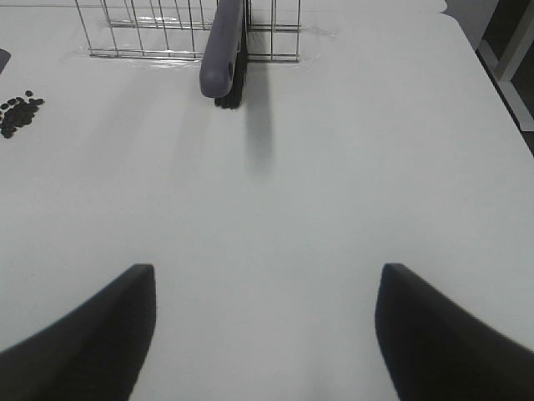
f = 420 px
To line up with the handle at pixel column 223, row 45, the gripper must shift left.
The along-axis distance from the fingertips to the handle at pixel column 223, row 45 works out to 307 mm.
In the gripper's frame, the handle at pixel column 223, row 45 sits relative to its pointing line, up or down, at 55 mm up.
